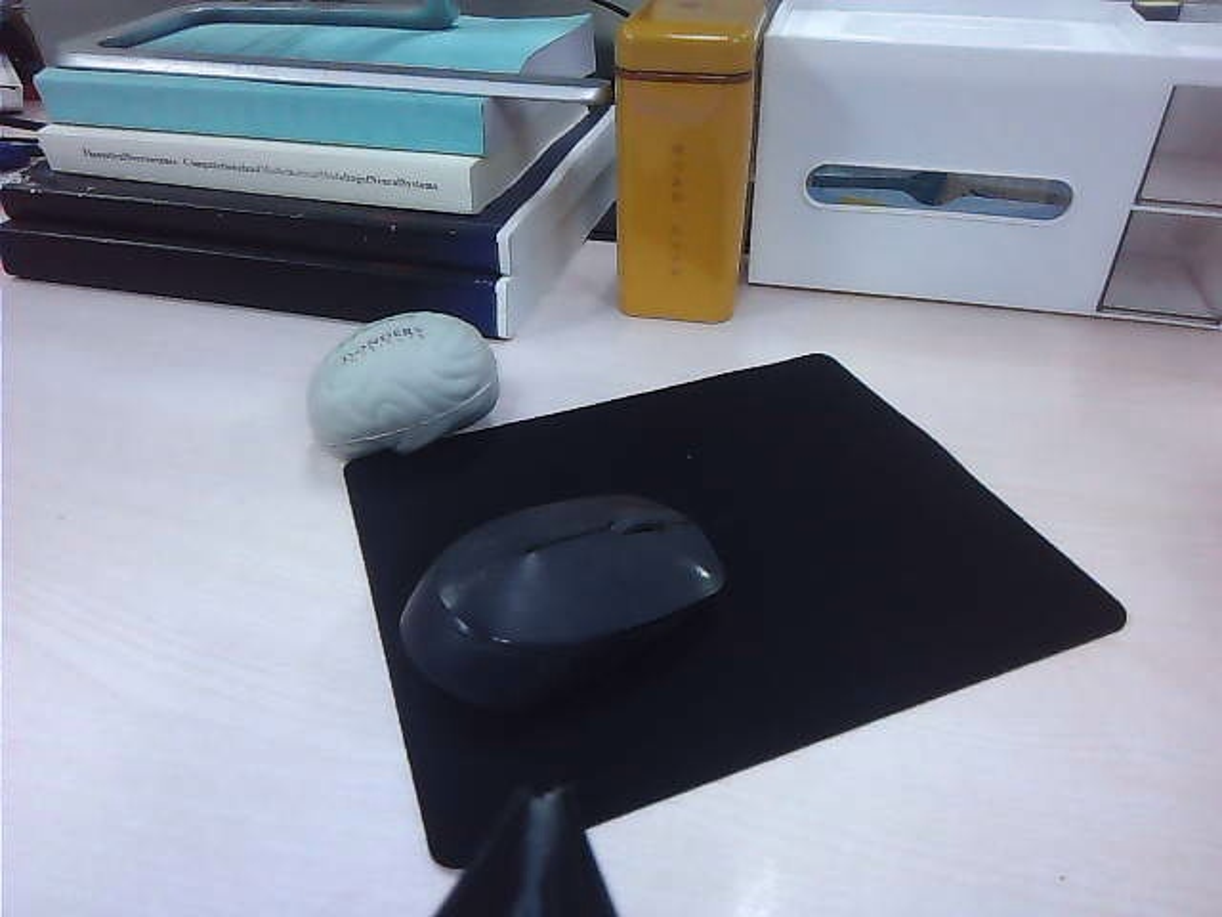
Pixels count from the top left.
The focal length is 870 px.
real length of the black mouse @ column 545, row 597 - 9.6 centimetres.
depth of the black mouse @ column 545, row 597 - 24.3 centimetres.
